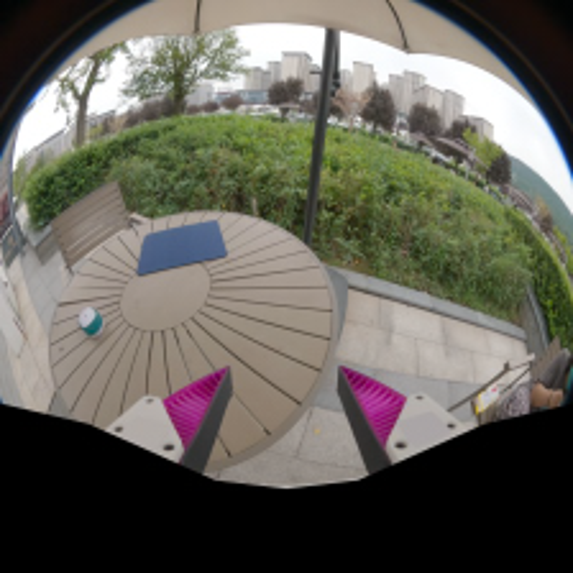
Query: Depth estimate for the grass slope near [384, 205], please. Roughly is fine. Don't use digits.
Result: One hundred forty-seven centimetres.
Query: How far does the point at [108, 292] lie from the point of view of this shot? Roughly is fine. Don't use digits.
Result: Forty-three centimetres.
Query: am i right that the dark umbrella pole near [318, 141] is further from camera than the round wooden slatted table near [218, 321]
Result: Yes.
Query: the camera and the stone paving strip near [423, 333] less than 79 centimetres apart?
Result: No.
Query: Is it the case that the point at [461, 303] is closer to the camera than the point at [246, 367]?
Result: No.
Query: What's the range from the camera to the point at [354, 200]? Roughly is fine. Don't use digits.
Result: One hundred fifty-three centimetres.
